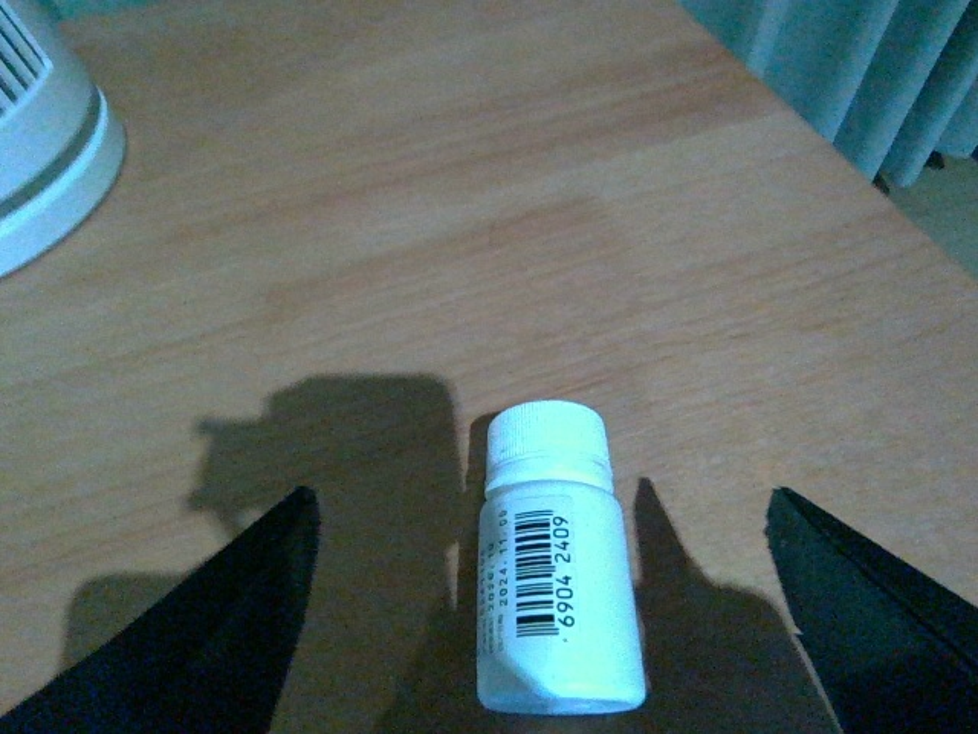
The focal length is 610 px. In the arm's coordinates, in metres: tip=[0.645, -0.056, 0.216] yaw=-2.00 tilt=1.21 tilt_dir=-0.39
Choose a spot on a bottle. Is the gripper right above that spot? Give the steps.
Bottle: pixel (553, 558)
Spot straight below the gripper: (539, 547)
Offset right in the picture ≈ 0.002 m
Offset up in the picture ≈ -0.002 m
Picture right, in the arm's axes = (cos(yaw), sin(yaw)) = (cos(-2.00), sin(-2.00)) = (-0.416, -0.909)
Picture up, in the arm's axes = (-sin(yaw), cos(yaw)) = (0.909, -0.416)
Move = offset right × picture right + offset up × picture up = 0.002 × (-0.416, -0.909) + (-0.002) × (0.909, -0.416) = (-0.003, -0.001) m
New position = tip + move = (0.645, -0.056) + (-0.003, -0.001) = (0.642, -0.057) m
Distance to move = √((-0.003)² + (-0.001)²) = 0.003 m
Lined up (within 0.02 m)? 0.003 < 0.02, so yes
